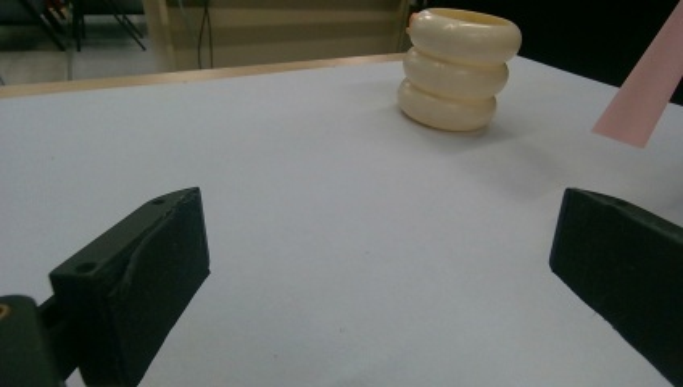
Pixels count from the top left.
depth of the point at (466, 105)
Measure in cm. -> 33.4 cm
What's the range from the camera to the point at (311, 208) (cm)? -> 23.5 cm
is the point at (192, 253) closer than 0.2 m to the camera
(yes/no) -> yes
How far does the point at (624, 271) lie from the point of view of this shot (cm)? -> 7.5 cm
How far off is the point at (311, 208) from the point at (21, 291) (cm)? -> 15.4 cm
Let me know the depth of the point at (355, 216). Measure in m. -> 0.234 m
